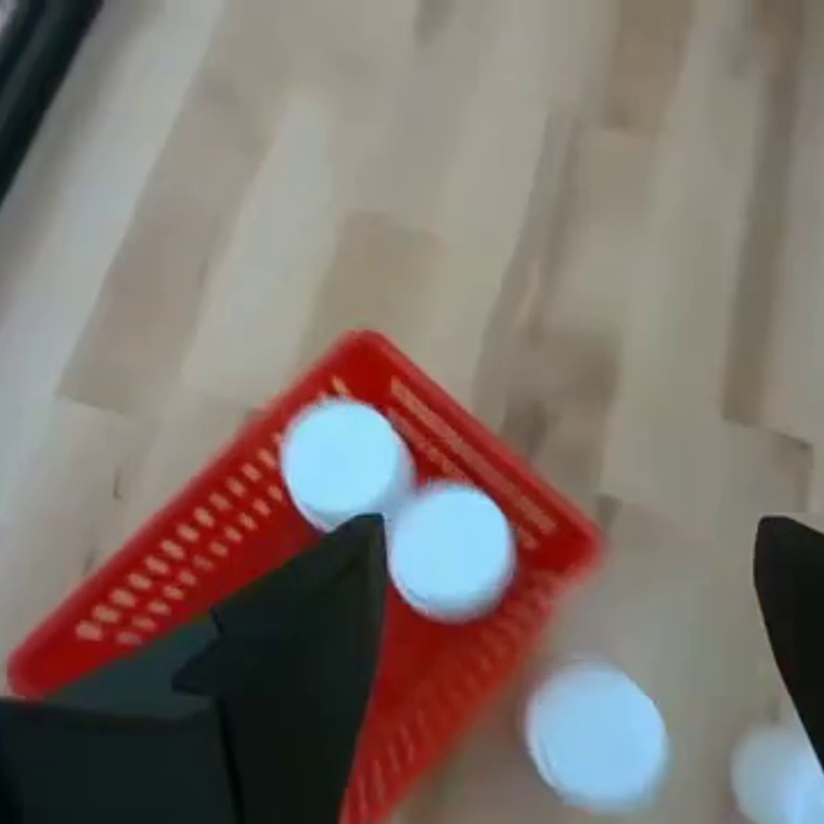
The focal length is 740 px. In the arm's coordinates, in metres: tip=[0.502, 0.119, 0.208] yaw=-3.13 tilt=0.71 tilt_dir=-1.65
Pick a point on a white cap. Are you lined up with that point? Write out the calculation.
White cap: pixel (596, 722)
Where the gripper would land if lowered straight down: (506, 631)
Offset right in the image ≈ 0.025 m
Offset up in the image ≈ -0.027 m
Image right, in the arm's axes = (cos(yaw), sin(yaw)) = (cos(-3.13), sin(-3.13)) = (-1.000, -0.012)
Image up, in the arm's axes = (-sin(yaw), cos(yaw)) = (0.012, -1.000)
Move = offset right × image right + offset up × image up = 0.025 × (-1.000, -0.012) + (-0.027) × (0.012, -1.000) = (-0.025, 0.027) m
New position = tip + move = (0.502, 0.119) + (-0.025, 0.027) = (0.477, 0.146) m
Distance to move = √((-0.025)² + 0.027²) = 0.037 m
Lined up (within 0.02 m)? 0.037 ≥ 0.02, so no
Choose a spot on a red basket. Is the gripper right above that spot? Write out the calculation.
Red basket: pixel (230, 529)
Where the gripper would land if lowered straight down: (506, 631)
Offset right in the image ≈ -0.098 m
Offset up in the image ≈ 0.036 m
Image right, in the arm's axes = (cos(yaw), sin(yaw)) = (cos(-3.13), sin(-3.13)) = (-1.000, -0.012)
Image up, in the arm's axes = (-sin(yaw), cos(yaw)) = (0.012, -1.000)
Move = offset right × image right + offset up × image up = -0.098 × (-1.000, -0.012) + 0.036 × (0.012, -1.000) = (0.098, -0.035) m
New position = tip + move = (0.502, 0.119) + (0.098, -0.035) = (0.600, 0.084) m
Distance to move = √(0.098² + (-0.035)²) = 0.104 m
Lined up (within 0.02 m)? 0.104 ≥ 0.02, so no
